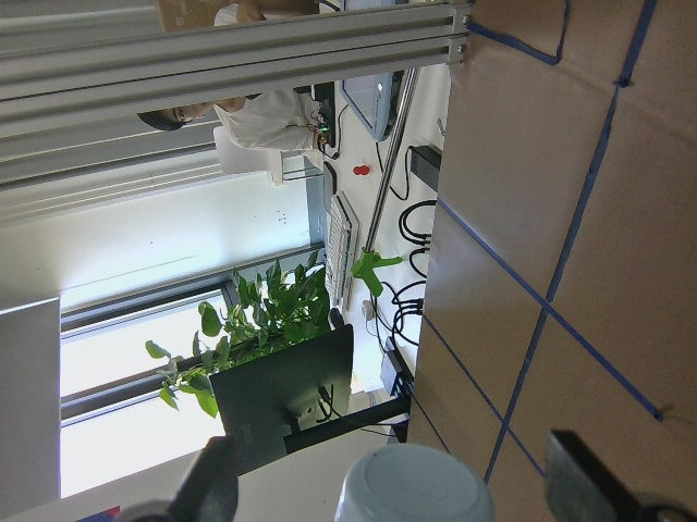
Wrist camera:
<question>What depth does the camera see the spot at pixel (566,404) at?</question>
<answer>58.1 cm or so.</answer>
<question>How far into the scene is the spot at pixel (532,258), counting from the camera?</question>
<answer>It's about 56.8 cm away.</answer>
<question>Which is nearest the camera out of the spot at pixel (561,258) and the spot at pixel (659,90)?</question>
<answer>It's the spot at pixel (659,90).</answer>
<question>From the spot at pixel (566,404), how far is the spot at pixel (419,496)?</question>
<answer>51.0 cm</answer>
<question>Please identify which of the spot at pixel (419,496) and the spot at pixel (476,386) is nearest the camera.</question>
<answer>That's the spot at pixel (419,496).</answer>
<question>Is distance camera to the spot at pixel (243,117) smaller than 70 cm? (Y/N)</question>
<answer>N</answer>
